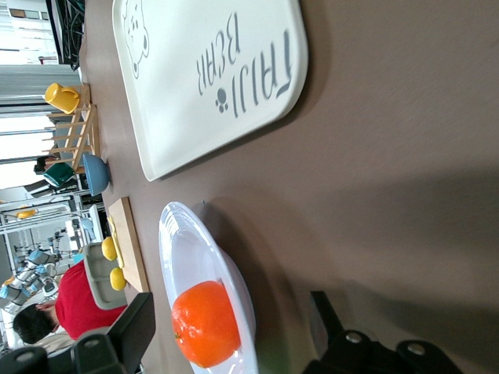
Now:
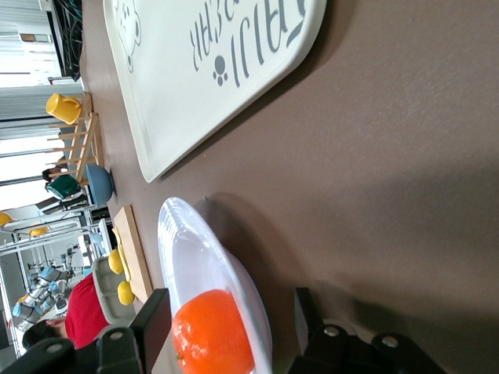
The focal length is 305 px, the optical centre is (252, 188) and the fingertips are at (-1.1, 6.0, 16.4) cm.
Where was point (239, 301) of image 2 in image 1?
[230, 291]
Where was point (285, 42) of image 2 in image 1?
[276, 94]
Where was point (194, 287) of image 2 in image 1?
[190, 277]
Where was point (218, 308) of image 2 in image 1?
[212, 296]
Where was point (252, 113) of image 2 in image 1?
[248, 140]
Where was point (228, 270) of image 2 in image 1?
[222, 266]
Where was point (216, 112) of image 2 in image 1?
[216, 133]
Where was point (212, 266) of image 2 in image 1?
[207, 261]
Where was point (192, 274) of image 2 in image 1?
[189, 266]
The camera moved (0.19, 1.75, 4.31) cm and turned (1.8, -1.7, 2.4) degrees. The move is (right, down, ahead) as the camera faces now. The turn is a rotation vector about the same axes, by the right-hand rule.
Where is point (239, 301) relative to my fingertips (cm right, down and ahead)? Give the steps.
Same point in image 1: (230, 291)
Lens distortion: small
With the camera's turn undone = (230, 291) rotated by (-1.8, 1.7, -2.4) degrees = (243, 302)
Parallax in x = 243 - 239 = 4 px, too small to triangulate
Depth: about 17.4 cm
Right of the camera = (x - centre x) * depth / focal length = (239 - 252) * 17.4 / 305 = -0.7 cm
Down from the camera = (y - centre y) * depth / focal length = (301 - 188) * 17.4 / 305 = 6.4 cm
Offset = (right, down, depth) - fingertips = (-0.7, 6.4, 17.4) - (-1.1, 6.0, 16.4) = (0.4, 0.4, 1.0) cm
Between the fingers? maybe
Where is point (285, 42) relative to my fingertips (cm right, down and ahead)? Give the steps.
Same point in image 1: (276, 94)
Lens distortion: small
With the camera's turn undone = (276, 94) rotated by (-1.8, 1.7, -2.4) degrees = (281, 103)
Parallax in y = 103 - 42 = 61 px
Pixels from centre = 103 - 188 = -85 px
Depth = (focal length * move down - pixels from centre * move ahead) / parallax = (305 * 1.75 - (-85) * 4.31) / 61 = (533.75 - (-366.35)) / 61 = 900.1 / 61 = 14.8 cm
Right of the camera: about 1.7 cm
Down from the camera: about -7.2 cm
Offset = (right, down, depth) - fingertips = (1.7, -7.2, 14.8) - (-1.1, 6.0, 16.4) = (2.8, -13.2, -1.6) cm
Between the fingers? no
